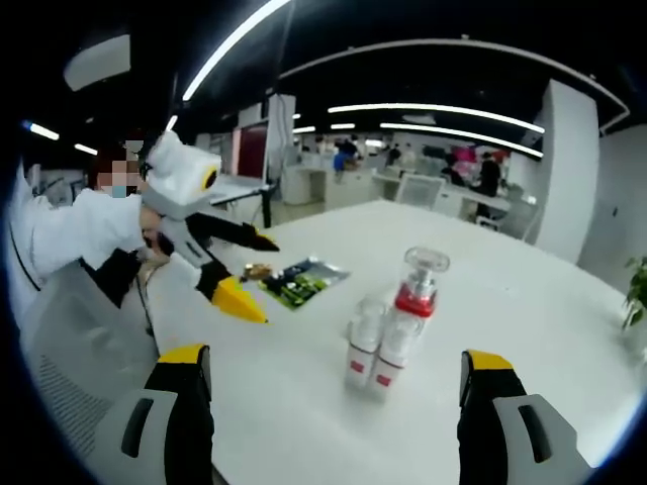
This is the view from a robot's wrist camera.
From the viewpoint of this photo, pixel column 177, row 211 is 0.156 m away.
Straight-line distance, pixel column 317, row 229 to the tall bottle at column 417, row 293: 0.548 m.
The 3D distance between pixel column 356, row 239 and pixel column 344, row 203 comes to 2.277 m.
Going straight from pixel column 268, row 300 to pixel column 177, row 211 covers 0.239 m.
